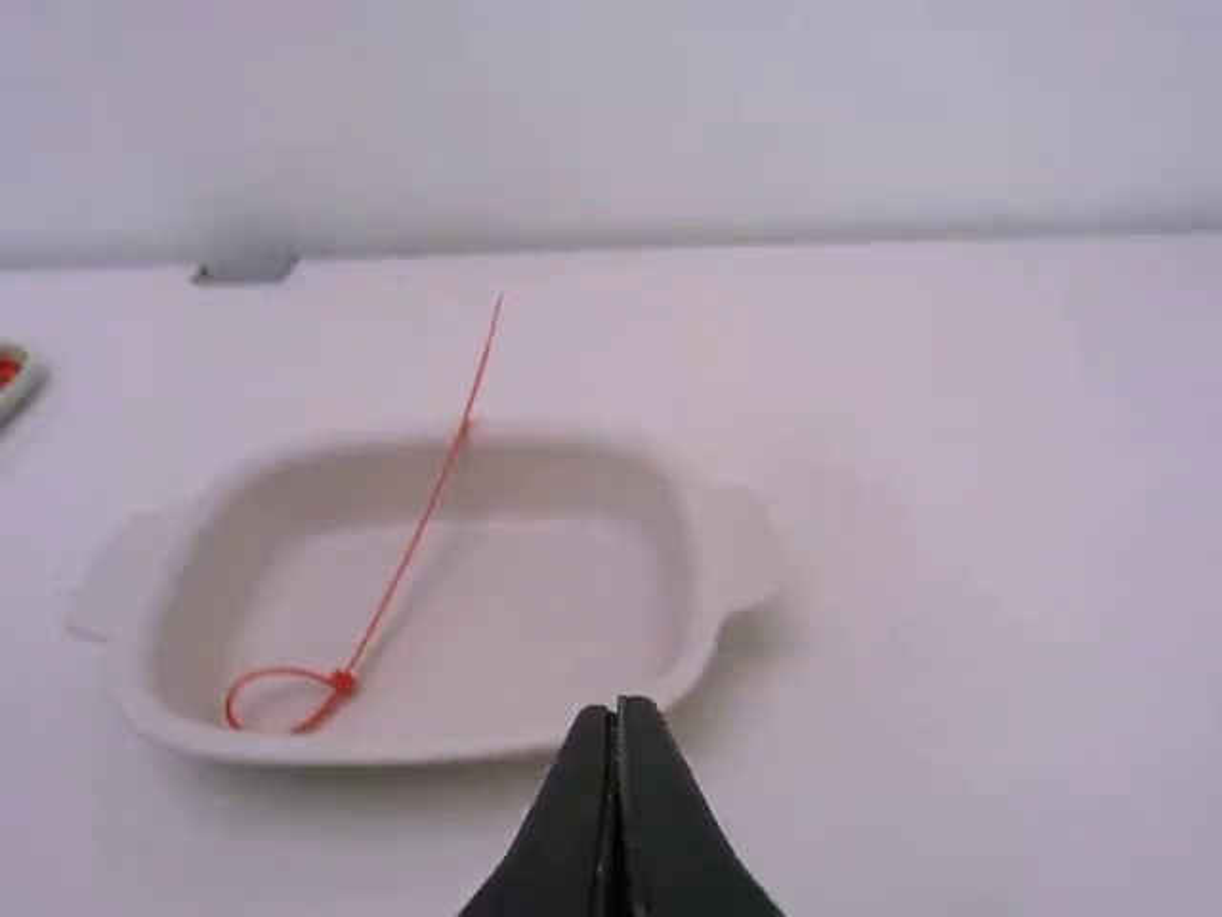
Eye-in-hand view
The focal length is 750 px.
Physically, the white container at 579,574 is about 224 mm in length.
